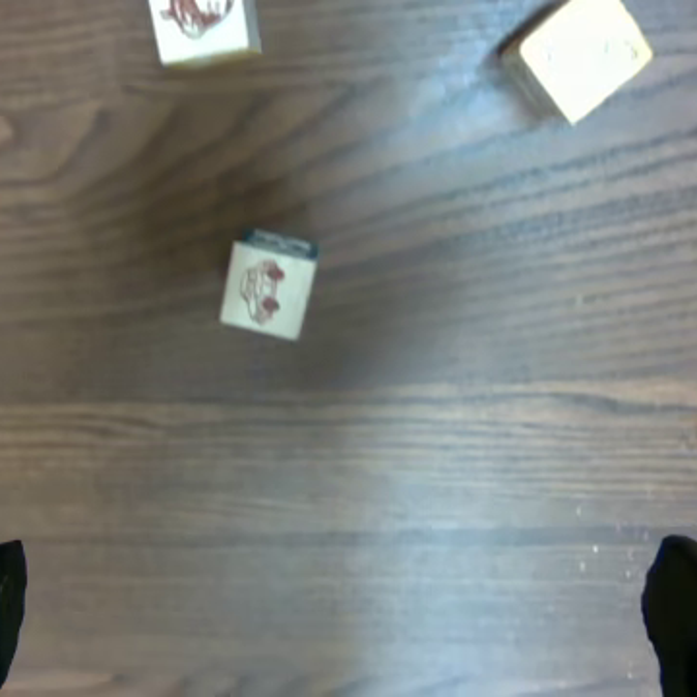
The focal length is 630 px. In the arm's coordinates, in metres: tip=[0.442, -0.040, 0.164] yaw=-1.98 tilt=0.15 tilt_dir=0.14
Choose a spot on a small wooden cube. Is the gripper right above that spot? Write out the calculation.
Small wooden cube: at (272, 273)
Going straight down, the gripper lands at: (340, 298)
Gap right in the image ~ -0.023 m
Gap up in the image ~ 0.016 m
Image right, in the arm's axes = (cos(yaw), sin(yaw)) = (cos(-1.98), sin(-1.98)) = (-0.398, -0.917)
Image up, in the arm's axes = (-sin(yaw), cos(yaw)) = (0.917, -0.398)
Move = gap right * image right + gap up * image up = -0.023 * (-0.398, -0.917) + 0.016 * (0.917, -0.398) = (0.024, 0.015) m
Goal = tip + move = (0.442, -0.040) + (0.024, 0.015) = (0.466, -0.025) m
Distance to move = sqrt(0.024**2 + 0.015**2) = 0.028 m
Lined up (within 0.02 m)? 0.028 >= 0.02, so no
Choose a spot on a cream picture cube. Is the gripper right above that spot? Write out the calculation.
Cream picture cube: at (206, 31)
Going straight down, the gripper lands at: (340, 298)
Gap right in the image ~ -0.044 m
Gap up in the image ~ 0.093 m
Image right, in the arm's axes = (cos(yaw), sin(yaw)) = (cos(-1.98), sin(-1.98)) = (-0.398, -0.917)
Image up, in the arm's axes = (-sin(yaw), cos(yaw)) = (0.917, -0.398)
Move = gap right * image right + gap up * image up = -0.044 * (-0.398, -0.917) + 0.093 * (0.917, -0.398) = (0.103, 0.003) m
Goal = tip + move = (0.442, -0.040) + (0.103, 0.003) = (0.545, -0.037) m
Distance to move = sqrt(0.103**2 + 0.003**2) = 0.103 m
Lined up (within 0.02 m)? 0.103 >= 0.02, so no
